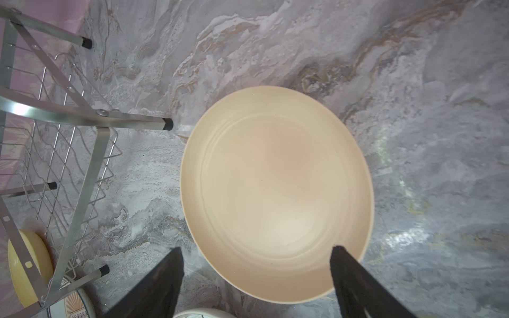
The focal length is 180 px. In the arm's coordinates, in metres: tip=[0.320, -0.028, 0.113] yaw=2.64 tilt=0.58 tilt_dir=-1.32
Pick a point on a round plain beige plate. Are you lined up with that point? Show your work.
Round plain beige plate: at (276, 188)
Where the gripper would land: (294, 200)
Error right in the image ≈ -0.020 m
Error up in the image ≈ 0.011 m
Image right, in the arm's axes = (cos(yaw), sin(yaw)) = (cos(2.64), sin(2.64)) = (-0.877, 0.481)
Image up, in the arm's axes = (-sin(yaw), cos(yaw)) = (-0.481, -0.877)
Move = error right * image right + error up * image up = -0.020 * (-0.877, 0.481) + 0.011 * (-0.481, -0.877) = (0.012, -0.019) m
Target = tip + move = (0.320, -0.028) + (0.012, -0.019) = (0.332, -0.047) m
Length of the move = sqrt(0.012^2 + (-0.019)^2) = 0.022 m
Lined up (within 0.02 m)? 0.022 >= 0.02, so no
